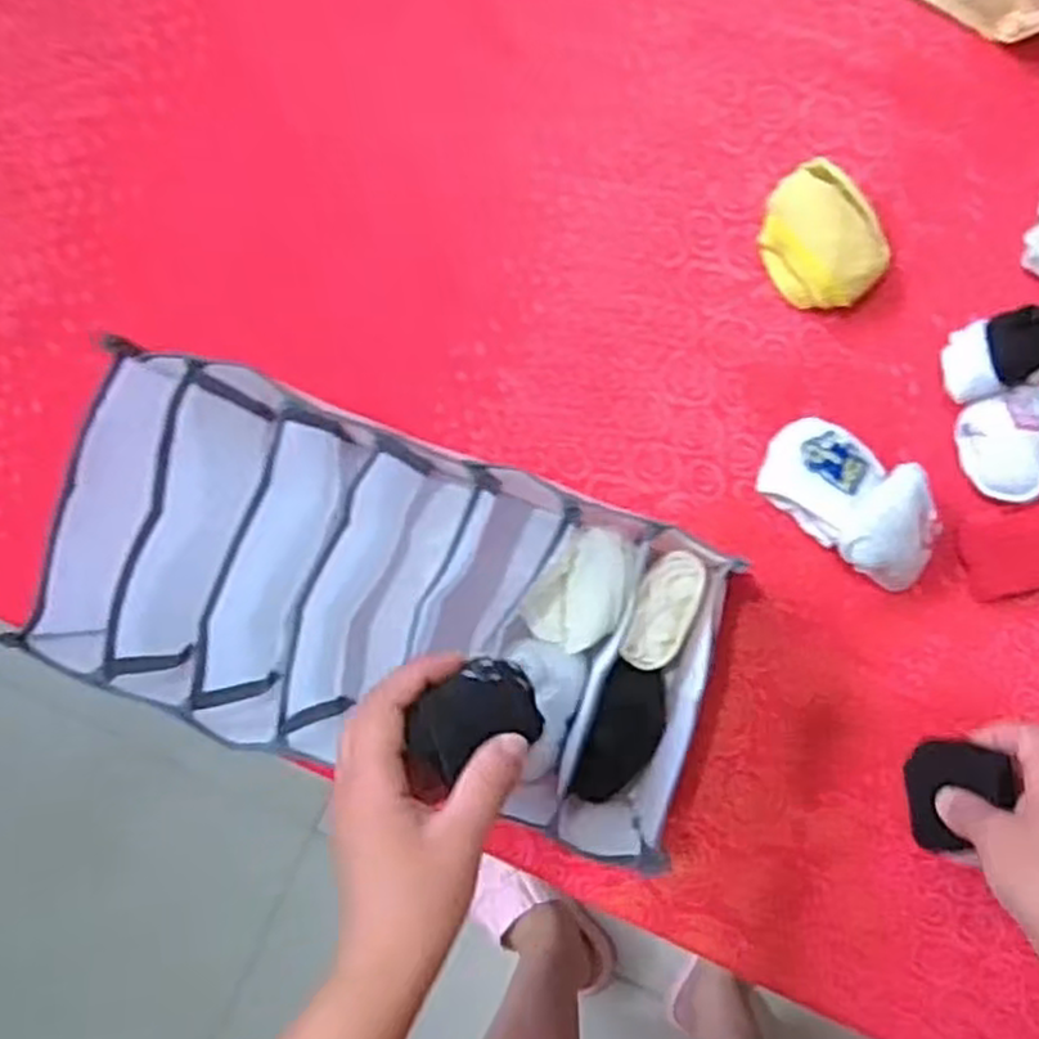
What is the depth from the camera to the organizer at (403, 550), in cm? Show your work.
Edge pixels: (56, 503), (699, 714)
Actual size across the line of sight ≈ 39.3 cm
Size in the image = √((699 − 56)² + (714 − 503)²) = 677 px
Focal length ≈ 930 px
Depth = focal length × actual size / size in the image = 930 × 39.3 / 677 = 54.0 cm
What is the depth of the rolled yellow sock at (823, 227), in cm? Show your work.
Edge pixels: (823, 158), (823, 313)
Actual size across the line of sight ≈ 9.5 cm
Size in the image = 313 − 158 = 155 px
Depth = focal length × actual size / size in the image = 930 × 9.5 / 155 = 57.0 cm
